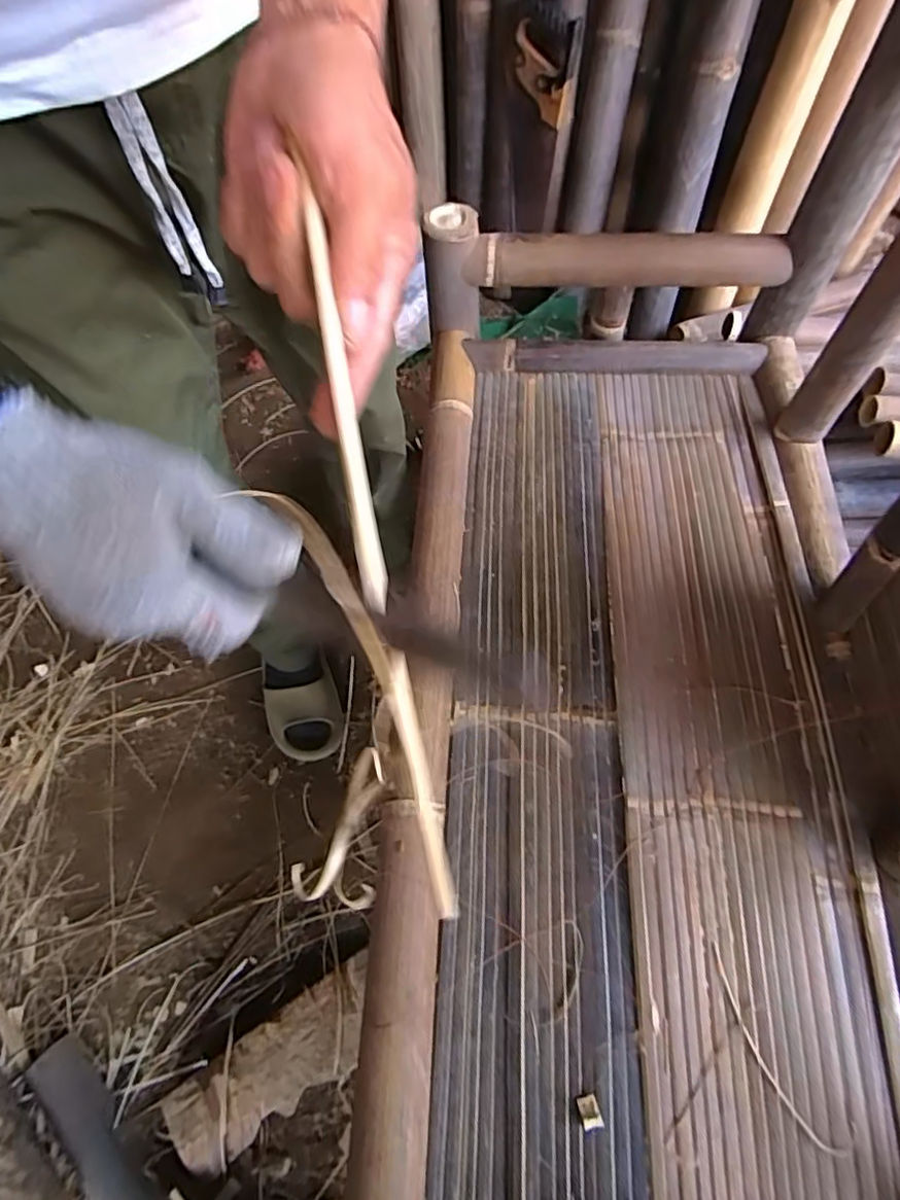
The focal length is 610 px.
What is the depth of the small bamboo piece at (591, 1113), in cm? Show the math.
Edges: (582, 1094), (594, 1132)
Physical size ≈ 3.2 cm
Size in pixels = sqrt((594 - 582)^2 + (1132 - 1094)^2) = 40 px
Distance = focal length * physical size / size in pixels = 610 * 3.2 / 40 = 48.8 cm
